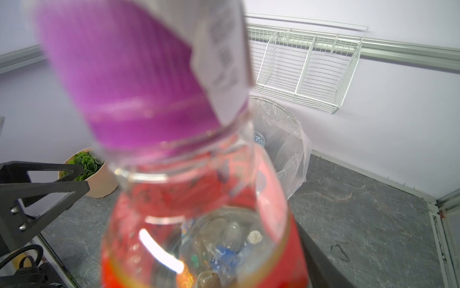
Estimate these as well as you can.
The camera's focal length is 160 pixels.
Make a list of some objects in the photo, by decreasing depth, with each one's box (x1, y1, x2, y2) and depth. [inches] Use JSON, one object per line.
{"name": "white wire basket", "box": [247, 24, 368, 114], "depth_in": 20.1}
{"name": "trash bin with plastic bag", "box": [251, 96, 311, 198], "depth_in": 16.0}

